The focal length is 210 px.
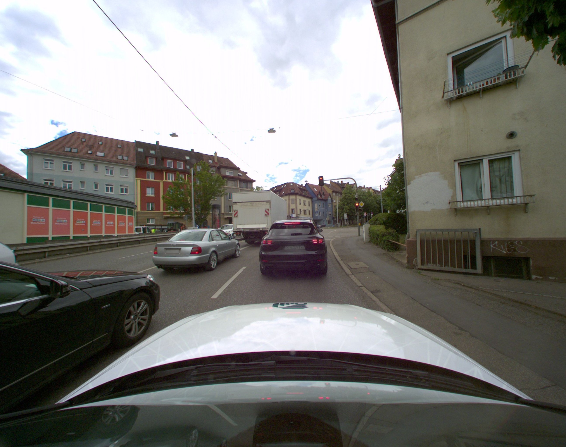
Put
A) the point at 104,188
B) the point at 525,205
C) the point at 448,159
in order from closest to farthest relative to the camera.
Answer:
the point at 525,205 → the point at 448,159 → the point at 104,188

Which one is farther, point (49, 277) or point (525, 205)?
point (525, 205)

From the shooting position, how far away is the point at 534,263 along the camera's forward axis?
485cm

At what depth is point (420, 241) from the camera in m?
6.09

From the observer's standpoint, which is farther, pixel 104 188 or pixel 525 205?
pixel 104 188

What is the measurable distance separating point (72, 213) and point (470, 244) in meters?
19.8

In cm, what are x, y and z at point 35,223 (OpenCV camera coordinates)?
(-1344, 7, 1132)

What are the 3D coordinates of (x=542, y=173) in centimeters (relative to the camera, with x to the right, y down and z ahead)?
(588, -110, 487)

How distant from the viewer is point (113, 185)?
40.7 metres

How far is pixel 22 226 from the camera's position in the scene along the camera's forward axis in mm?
10768

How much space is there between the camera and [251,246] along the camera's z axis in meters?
13.8

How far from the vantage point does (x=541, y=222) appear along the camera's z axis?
4.85 m

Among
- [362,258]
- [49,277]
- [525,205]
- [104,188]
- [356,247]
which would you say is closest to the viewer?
[49,277]

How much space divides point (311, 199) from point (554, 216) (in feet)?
245

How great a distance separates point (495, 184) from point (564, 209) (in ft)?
4.24

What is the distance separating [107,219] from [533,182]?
2224cm

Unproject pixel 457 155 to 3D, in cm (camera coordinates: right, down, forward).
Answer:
(462, -178, 573)

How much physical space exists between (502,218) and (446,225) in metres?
1.13

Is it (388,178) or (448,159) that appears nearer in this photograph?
(448,159)

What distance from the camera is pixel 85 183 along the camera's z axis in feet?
126

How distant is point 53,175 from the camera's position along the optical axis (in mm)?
36003

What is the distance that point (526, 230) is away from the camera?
497 cm

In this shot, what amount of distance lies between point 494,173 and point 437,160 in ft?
4.23
